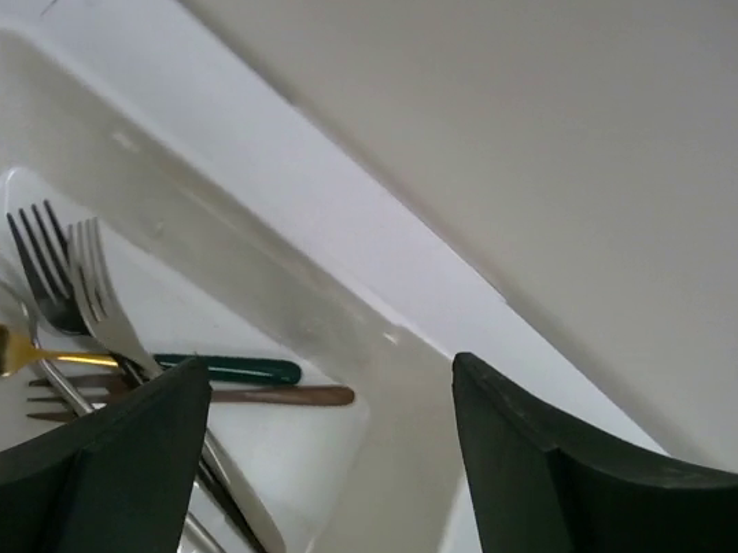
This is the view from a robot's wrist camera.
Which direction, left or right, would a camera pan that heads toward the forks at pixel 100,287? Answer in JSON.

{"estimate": "left"}

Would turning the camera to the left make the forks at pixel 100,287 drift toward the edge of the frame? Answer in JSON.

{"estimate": "no"}

